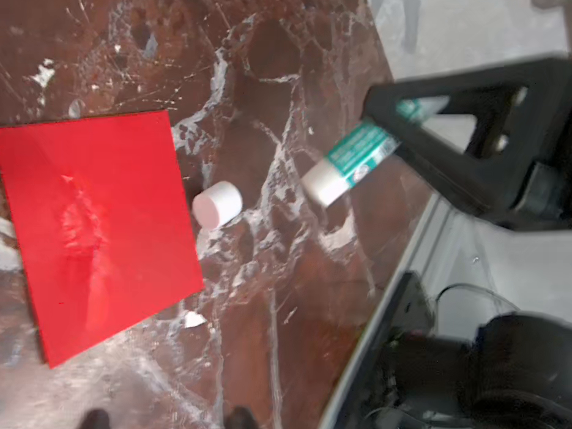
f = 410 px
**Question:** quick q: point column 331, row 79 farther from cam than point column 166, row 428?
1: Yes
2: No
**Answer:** 1: Yes

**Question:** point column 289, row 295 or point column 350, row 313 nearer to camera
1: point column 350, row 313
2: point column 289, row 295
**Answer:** 2: point column 289, row 295

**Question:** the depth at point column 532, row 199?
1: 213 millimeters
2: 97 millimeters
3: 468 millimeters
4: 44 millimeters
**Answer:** 1: 213 millimeters

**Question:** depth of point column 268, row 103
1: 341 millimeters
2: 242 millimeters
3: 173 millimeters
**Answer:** 1: 341 millimeters

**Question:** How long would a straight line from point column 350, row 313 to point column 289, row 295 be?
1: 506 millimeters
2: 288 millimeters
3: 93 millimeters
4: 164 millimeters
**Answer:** 3: 93 millimeters

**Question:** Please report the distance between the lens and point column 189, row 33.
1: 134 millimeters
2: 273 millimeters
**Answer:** 2: 273 millimeters

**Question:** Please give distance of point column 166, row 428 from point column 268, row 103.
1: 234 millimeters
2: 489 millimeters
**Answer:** 1: 234 millimeters

